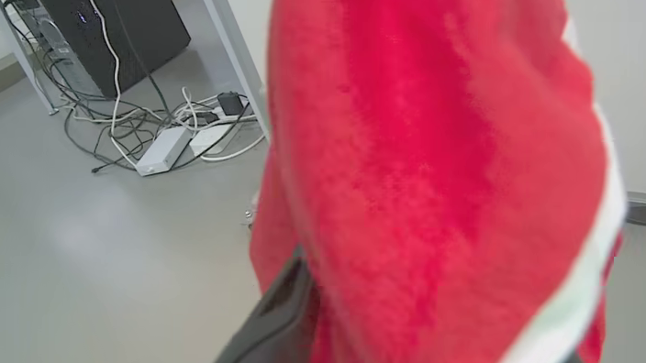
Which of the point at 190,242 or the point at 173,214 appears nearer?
the point at 190,242

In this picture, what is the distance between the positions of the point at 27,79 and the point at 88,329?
2108 millimetres

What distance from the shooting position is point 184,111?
60.92 inches

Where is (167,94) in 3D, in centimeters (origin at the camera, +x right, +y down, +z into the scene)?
(-57.7, -32.0, 185.5)

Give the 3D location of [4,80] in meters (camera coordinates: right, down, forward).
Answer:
(-1.567, -0.492, 2.533)

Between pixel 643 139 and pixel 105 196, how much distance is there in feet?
4.181

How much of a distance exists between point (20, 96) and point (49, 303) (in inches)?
67.31

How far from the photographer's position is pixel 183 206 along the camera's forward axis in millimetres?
1148

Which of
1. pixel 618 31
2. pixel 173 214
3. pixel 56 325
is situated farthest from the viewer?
pixel 173 214

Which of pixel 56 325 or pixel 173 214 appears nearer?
pixel 56 325

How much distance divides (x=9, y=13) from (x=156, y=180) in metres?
1.034

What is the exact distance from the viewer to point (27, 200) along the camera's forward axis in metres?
1.442

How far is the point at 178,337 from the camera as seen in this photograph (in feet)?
2.660

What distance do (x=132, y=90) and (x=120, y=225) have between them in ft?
3.212

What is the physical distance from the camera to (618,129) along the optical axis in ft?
1.919

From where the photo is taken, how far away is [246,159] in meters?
1.244

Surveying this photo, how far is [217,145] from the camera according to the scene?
4.450 feet

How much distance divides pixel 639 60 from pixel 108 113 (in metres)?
1.763

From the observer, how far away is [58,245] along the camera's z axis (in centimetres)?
118.9

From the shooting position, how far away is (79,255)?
1119 millimetres

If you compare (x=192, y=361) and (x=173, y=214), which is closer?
(x=192, y=361)

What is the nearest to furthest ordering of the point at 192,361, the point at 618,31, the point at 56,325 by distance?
1. the point at 618,31
2. the point at 192,361
3. the point at 56,325

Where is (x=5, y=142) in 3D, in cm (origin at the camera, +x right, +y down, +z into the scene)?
(-119.3, -13.9, 191.4)
